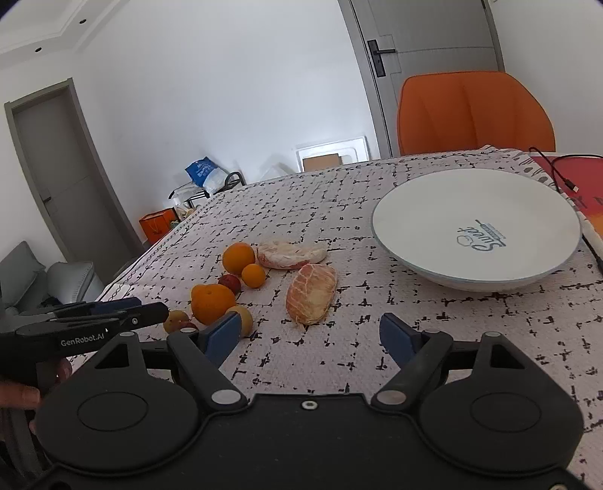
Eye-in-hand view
Need depth of pixel column 293, row 104 from the camera.
Answer: 5.3 feet
Estimate the distance between the camera and pixel column 343, row 410.
Answer: 0.2 feet
Of pixel column 323, row 161 and pixel column 328, row 29, which is a longer way from the camera?
Answer: Pixel column 323, row 161
Identify the one closer to the camera: pixel column 386, row 95 or pixel column 141, row 97.
Answer: Pixel column 386, row 95
